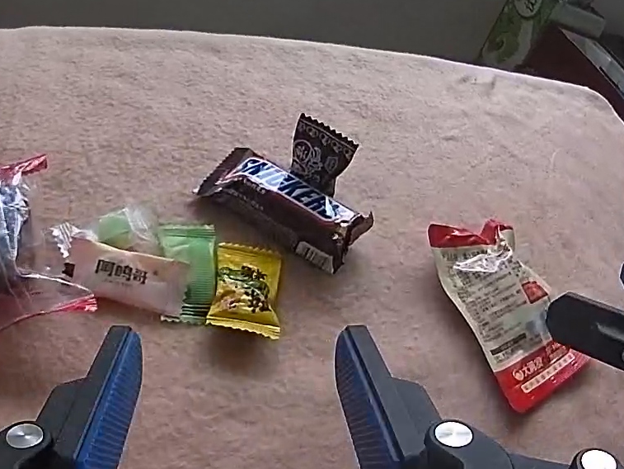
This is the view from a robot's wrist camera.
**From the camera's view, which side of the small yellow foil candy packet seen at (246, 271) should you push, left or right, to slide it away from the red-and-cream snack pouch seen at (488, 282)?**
right

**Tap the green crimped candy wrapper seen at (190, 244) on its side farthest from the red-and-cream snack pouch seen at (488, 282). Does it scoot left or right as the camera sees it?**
right

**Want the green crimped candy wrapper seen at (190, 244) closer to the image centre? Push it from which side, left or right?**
left

